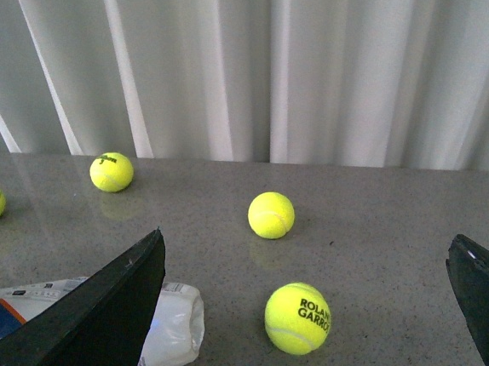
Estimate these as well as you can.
| the ball at pixel column 298, row 315 offset from fingertips along pointing direction | 13.5 cm |
